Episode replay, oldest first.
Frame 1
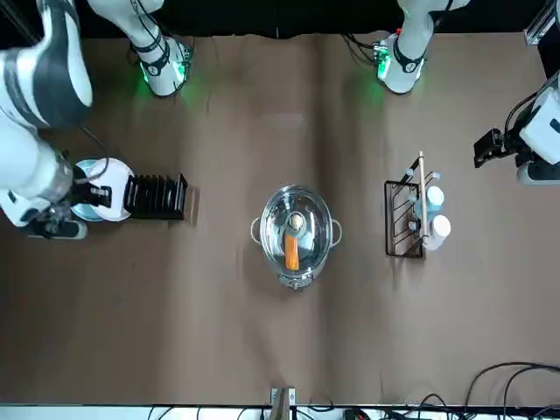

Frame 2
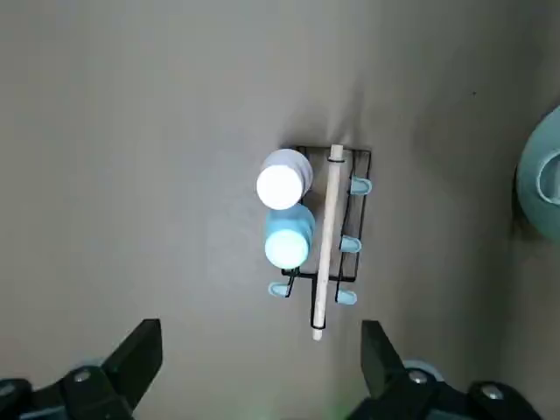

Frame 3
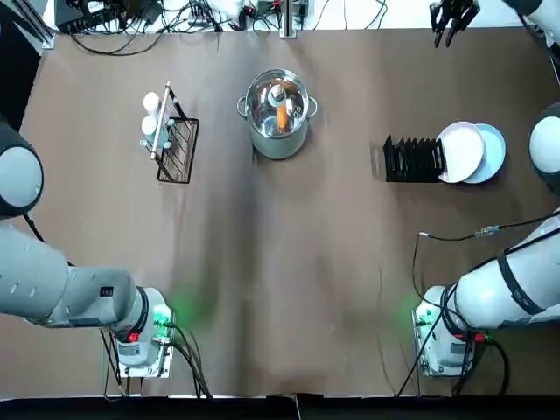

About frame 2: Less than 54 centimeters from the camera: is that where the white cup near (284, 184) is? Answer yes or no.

yes

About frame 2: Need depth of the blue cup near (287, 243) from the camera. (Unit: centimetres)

about 43 centimeters

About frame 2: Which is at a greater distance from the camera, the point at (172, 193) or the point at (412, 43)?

the point at (172, 193)

